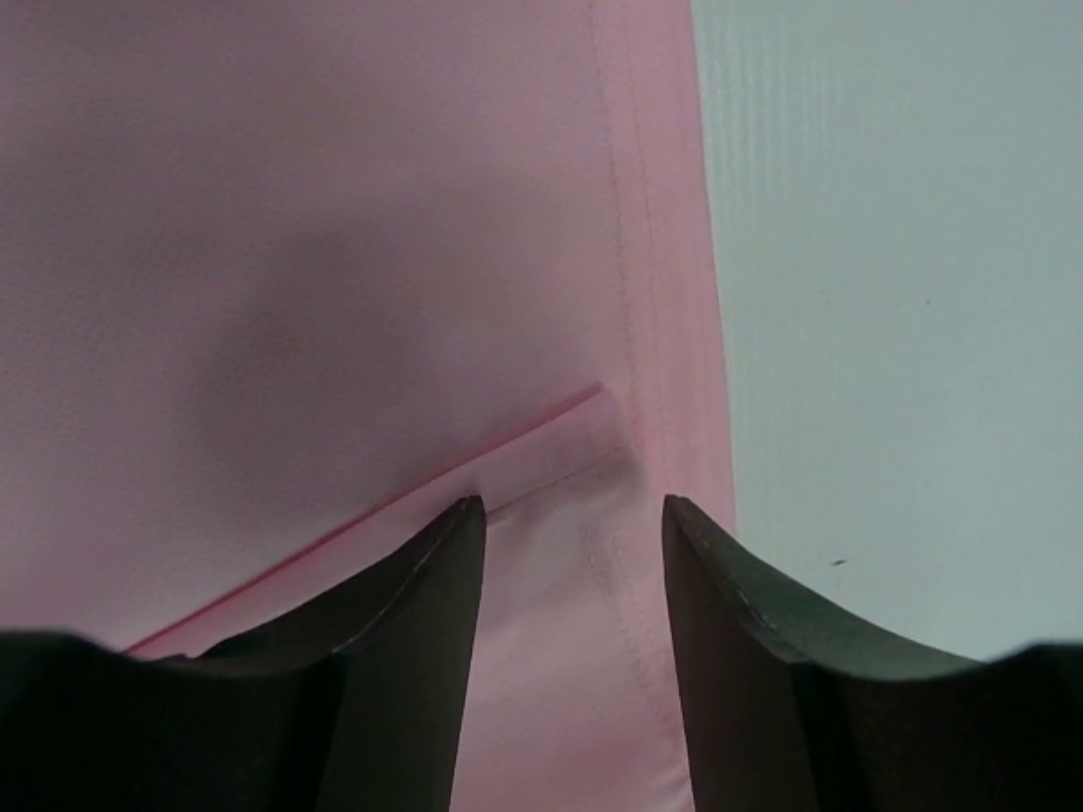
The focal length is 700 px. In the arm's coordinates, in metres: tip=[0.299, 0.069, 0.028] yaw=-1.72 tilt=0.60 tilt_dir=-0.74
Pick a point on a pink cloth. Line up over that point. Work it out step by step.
Pink cloth: at (356, 255)
Going straight down, the gripper lands at: (546, 482)
Offset right in the picture ≈ -0.036 m
Offset up in the picture ≈ 0.054 m
Picture right, in the arm's axes = (cos(yaw), sin(yaw)) = (cos(-1.72), sin(-1.72)) = (-0.149, -0.989)
Picture up, in the arm's axes = (-sin(yaw), cos(yaw)) = (0.989, -0.149)
Move = offset right × picture right + offset up × picture up = -0.036 × (-0.149, -0.989) + 0.054 × (0.989, -0.149) = (0.059, 0.028) m
Target = tip + move = (0.299, 0.069) + (0.059, 0.028) = (0.358, 0.097) m
Length of the move = √(0.059² + 0.028²) = 0.065 m
Lined up already (within 0.02 m)? 0.065 ≥ 0.02, so no
